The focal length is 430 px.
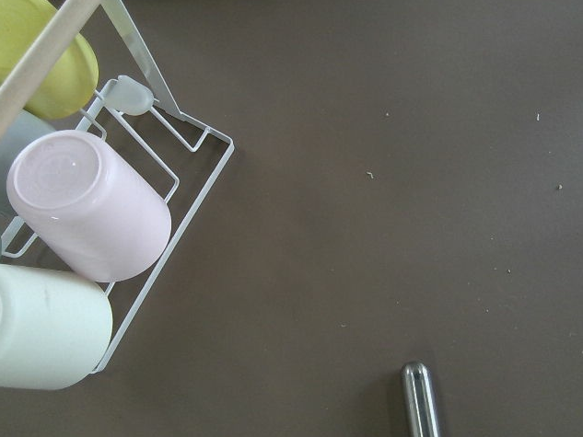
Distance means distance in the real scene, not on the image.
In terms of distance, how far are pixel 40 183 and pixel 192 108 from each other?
0.681ft

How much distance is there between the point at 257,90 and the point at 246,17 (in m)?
0.081

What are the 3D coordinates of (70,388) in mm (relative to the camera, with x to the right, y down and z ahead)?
(-181, 140, 349)

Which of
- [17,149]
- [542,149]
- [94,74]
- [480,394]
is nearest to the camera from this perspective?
[17,149]

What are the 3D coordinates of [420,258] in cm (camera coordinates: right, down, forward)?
(11.5, 3.5, 38.1)

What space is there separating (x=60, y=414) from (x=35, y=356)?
15.8 cm

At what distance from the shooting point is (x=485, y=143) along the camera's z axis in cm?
40.7

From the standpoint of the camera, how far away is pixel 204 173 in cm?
39.1

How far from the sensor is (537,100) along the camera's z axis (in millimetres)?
418

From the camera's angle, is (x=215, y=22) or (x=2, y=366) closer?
(x=2, y=366)

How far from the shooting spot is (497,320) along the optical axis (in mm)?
371

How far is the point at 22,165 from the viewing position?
0.738 ft

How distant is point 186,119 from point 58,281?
19.8 cm

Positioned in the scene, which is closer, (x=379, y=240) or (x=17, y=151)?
(x=17, y=151)

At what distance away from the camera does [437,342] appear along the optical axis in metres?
0.365

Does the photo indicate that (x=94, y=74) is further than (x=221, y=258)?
No

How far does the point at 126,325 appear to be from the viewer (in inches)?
14.13

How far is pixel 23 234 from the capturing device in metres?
0.375

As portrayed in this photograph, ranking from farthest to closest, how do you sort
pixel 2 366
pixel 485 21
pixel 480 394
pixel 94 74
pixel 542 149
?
pixel 485 21 > pixel 542 149 > pixel 480 394 > pixel 94 74 > pixel 2 366

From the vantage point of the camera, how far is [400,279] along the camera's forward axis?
1.235ft

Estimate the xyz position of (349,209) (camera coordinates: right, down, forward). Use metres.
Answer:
(0.053, -0.008, 0.389)

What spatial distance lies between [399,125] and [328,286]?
0.550 feet
